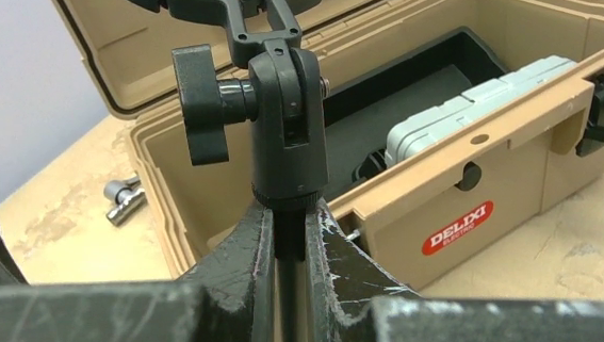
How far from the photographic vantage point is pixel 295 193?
0.119m

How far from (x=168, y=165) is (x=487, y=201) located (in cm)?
30.3

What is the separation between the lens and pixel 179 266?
0.962 feet

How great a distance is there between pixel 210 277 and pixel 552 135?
0.384m

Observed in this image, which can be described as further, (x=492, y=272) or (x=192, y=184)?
(x=192, y=184)

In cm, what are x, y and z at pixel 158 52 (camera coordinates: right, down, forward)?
(-14.8, -12.2, 46.8)

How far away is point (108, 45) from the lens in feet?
1.417

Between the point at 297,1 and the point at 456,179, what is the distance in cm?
22.0

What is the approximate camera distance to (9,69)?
75.7cm

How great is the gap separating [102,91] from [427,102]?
354mm

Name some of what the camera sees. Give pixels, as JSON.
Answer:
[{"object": "grey plastic case", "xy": [474, 108]}]

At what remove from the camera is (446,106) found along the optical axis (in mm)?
388

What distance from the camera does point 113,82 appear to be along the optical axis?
44.0cm

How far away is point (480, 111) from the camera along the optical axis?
0.375 meters

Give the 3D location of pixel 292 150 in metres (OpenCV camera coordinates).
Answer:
(-0.002, -0.005, 0.114)

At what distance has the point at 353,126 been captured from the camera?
20.81 inches

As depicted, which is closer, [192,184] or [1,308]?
[1,308]
